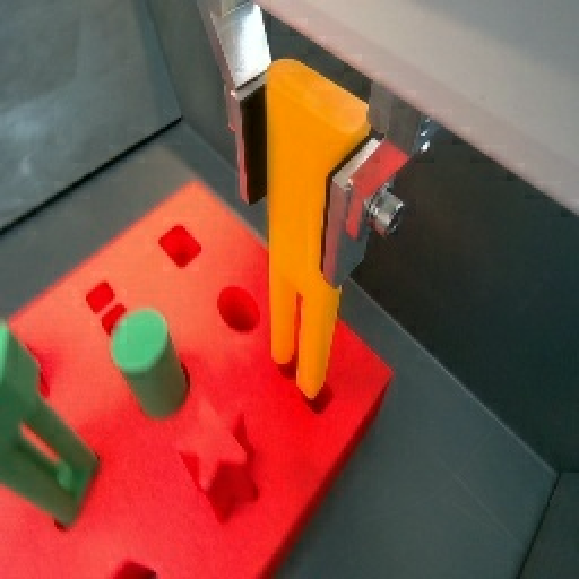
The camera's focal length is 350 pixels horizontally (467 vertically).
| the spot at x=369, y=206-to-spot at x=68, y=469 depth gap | 9.7 cm |
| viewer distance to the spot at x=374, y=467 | 26.5 cm |
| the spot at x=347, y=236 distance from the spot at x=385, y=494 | 18.9 cm |
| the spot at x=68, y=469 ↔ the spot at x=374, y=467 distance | 20.6 cm |
